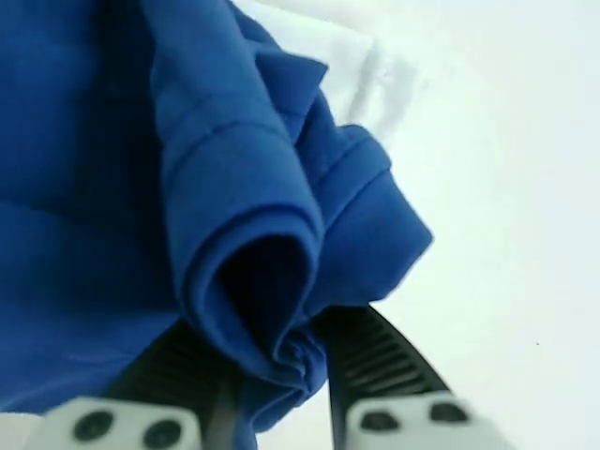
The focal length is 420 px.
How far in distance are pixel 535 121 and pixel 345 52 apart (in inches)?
3.86

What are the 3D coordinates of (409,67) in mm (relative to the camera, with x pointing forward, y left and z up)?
(166, -39, 62)

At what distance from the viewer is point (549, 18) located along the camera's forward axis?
0.604ft

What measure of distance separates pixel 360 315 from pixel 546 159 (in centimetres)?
14.0

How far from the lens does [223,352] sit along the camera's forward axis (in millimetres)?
95

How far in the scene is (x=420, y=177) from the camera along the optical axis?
0.180m

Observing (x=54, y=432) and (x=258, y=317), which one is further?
(x=258, y=317)

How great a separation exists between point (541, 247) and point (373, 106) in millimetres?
115

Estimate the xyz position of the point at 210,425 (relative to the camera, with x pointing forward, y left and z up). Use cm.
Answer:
(7.6, 1.8, -3.6)

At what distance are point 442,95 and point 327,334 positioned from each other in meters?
0.117

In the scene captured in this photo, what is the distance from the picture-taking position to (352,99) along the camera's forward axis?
0.520 ft

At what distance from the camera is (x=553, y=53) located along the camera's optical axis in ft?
0.618

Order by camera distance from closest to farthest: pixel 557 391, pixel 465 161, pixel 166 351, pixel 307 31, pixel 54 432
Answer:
pixel 54 432, pixel 166 351, pixel 307 31, pixel 465 161, pixel 557 391

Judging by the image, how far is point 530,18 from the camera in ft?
0.595

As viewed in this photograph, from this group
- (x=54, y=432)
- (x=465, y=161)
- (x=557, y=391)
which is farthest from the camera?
(x=557, y=391)

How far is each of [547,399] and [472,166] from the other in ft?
0.466

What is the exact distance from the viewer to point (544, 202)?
0.665ft

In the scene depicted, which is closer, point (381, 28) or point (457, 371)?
point (381, 28)

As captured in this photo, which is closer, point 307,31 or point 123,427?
point 123,427

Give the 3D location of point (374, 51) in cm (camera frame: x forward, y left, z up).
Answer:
(15.8, -2.4, 6.5)

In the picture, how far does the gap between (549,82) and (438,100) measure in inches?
2.27

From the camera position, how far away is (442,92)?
17.5 cm

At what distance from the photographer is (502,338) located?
0.213 metres
